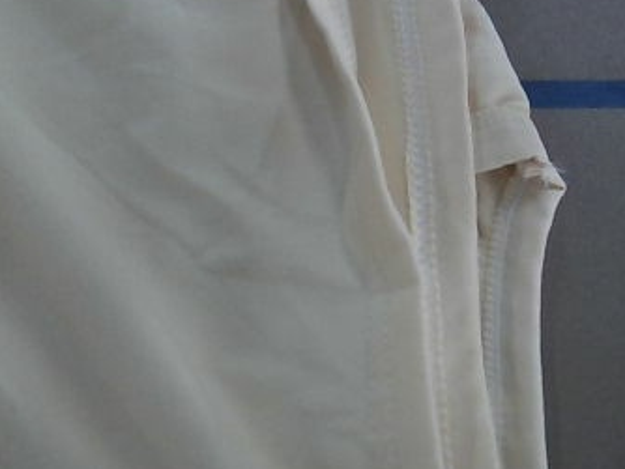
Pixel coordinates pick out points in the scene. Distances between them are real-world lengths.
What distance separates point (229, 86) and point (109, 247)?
0.061 m

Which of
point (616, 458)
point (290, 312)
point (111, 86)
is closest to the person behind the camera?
point (616, 458)

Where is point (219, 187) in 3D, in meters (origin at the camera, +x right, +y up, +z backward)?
(-0.027, 0.014, -0.258)

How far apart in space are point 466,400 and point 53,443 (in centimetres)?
10.9

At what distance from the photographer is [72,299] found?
0.814ft

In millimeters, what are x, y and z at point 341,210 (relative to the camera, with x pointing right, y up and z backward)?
(8, 7, -250)

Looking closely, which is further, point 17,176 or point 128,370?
point 17,176

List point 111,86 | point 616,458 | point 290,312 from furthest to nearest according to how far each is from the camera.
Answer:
point 111,86 → point 290,312 → point 616,458

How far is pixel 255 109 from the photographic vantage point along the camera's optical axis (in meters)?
0.266

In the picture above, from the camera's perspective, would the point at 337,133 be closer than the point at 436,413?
No

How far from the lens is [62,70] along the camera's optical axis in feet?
0.914

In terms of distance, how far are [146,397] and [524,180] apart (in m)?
0.124

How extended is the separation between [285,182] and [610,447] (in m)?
0.118

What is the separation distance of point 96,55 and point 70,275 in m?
0.074

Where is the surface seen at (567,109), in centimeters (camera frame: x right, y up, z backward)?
(8.0, 3.9, -26.4)

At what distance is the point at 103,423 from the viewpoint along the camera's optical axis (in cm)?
23.6

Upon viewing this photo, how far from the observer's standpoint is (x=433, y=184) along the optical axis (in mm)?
248

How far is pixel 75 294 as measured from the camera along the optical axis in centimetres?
24.8

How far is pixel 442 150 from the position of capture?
0.251m

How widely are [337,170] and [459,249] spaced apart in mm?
44

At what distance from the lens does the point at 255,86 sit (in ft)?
0.880

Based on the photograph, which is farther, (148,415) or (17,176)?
(17,176)

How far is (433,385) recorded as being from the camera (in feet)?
0.746
